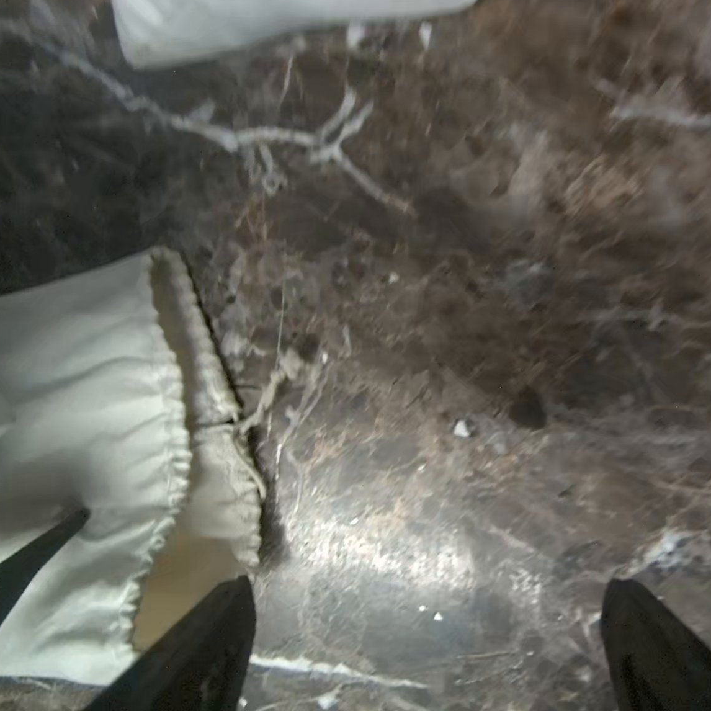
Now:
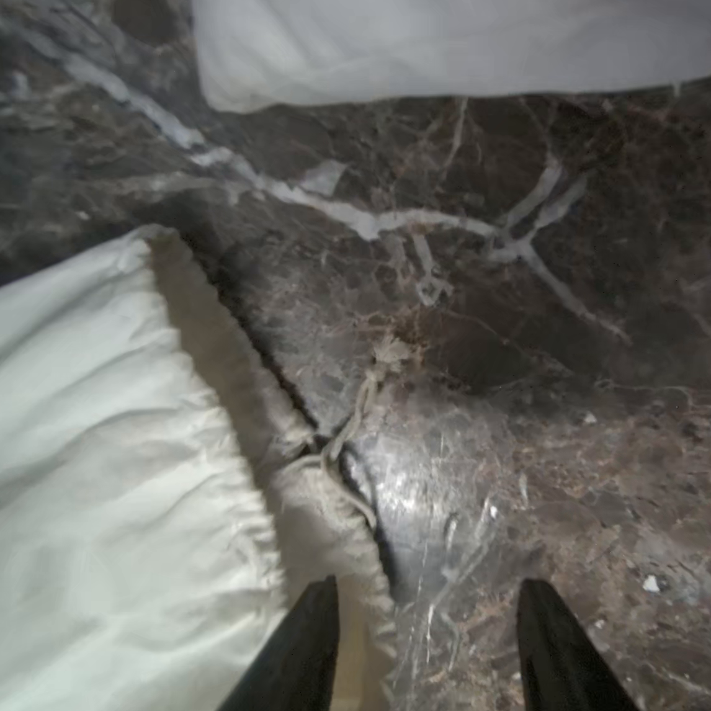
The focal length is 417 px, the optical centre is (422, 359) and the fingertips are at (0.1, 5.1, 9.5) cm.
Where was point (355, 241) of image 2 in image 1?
[222, 153]
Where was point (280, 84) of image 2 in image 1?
[161, 40]
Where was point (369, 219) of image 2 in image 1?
[231, 137]
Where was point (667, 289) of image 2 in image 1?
[439, 176]
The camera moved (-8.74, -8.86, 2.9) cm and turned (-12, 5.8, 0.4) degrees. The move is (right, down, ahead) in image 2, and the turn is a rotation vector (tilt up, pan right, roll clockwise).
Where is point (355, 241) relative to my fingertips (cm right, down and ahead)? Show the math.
In image 1: (222, 153)
Lens distortion: small
Corrected for the turn = (222, 153) rotated by (12, -5.8, -0.4) degrees = (130, 13)
Shift in y = 13 - 241 = -228 px
Pixels from centre = 13 - 359 = -346 px
Depth = (focal length × move down - pixels from centre × move ahead) / shift = (417 × (-8.86) - (-346) × 2.9) / (-228) = (-3694.62 - (-1003.4)) / (-228) = -2691.22 / (-228) = 11.8 cm
Right of the camera ≈ -1.9 cm
Down from the camera ≈ -3.1 cm
From the fingertips = (right, down, depth) - fingertips = (-1.9, -3.1, 11.8) - (0.1, 5.1, 9.5) = (-2.0, -8.2, 2.3) cm
Would closing now pinch that exact spot? no
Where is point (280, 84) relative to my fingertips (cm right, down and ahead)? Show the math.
In image 1: (161, 40)
Lens distortion: small
Corrected for the turn = (161, 40) rotated by (12, -5.8, -0.4) degrees = (22, -165)
Shift in x = 22 - 280 = -258 px
Pixels from centre = 22 - 422 = -400 px
Depth = (focal length × move right - pixels from centre × move ahead) / shift = (417 × (-8.74) - (-400) × 2.9) / (-258) = (-3644.58 - (-1160)) / (-258) = -2484.58 / (-258) = 9.6 cm
Right of the camera ≈ -3.3 cm
Down from the camera ≈ -5.9 cm
From the fingertips = (right, down, depth) - fingertips = (-3.3, -5.9, 9.6) - (0.1, 5.1, 9.5) = (-3.4, -11.0, 0.1) cm
Would closing now pinch that exact spot? no
